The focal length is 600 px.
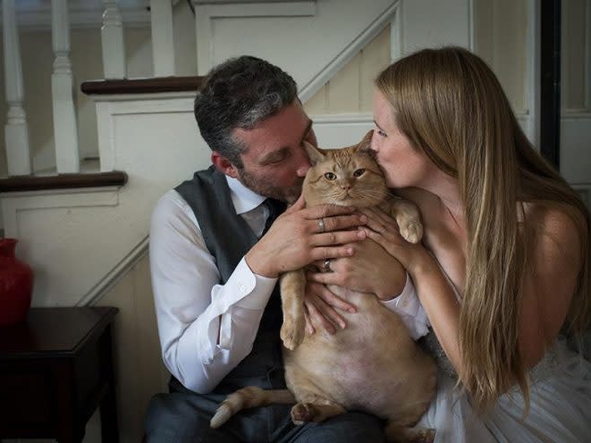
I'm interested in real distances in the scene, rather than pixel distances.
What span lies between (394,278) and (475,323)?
0.61 ft

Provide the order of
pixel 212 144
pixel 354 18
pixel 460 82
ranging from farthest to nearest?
pixel 354 18 > pixel 212 144 > pixel 460 82

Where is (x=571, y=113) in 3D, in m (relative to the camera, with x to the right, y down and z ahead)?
(0.89, -0.35, 1.95)

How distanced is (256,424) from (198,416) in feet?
0.43

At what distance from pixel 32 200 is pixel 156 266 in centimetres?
51

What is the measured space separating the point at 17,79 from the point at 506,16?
1503 mm

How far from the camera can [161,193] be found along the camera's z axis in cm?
174

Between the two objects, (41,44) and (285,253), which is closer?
(285,253)

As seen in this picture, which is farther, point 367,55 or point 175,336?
point 367,55

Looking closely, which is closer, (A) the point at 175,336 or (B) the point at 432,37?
(A) the point at 175,336

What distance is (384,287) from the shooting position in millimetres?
1279

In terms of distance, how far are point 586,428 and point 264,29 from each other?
52.8 inches

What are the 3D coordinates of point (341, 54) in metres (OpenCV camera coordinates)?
(0.14, -0.50, 1.80)

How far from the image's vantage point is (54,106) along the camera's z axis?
1725 millimetres

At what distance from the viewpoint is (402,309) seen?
132cm

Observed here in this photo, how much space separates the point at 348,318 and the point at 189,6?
1.28m

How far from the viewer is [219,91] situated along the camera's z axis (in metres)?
1.41

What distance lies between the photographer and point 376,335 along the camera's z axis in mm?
1292

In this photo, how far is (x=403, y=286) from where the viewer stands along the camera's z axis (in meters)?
1.31

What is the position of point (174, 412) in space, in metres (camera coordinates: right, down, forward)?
(-0.28, 0.44, 1.37)

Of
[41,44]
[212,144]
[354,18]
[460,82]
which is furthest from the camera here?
[41,44]

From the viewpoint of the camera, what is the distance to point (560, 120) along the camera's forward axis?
6.32ft

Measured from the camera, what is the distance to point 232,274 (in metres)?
1.35
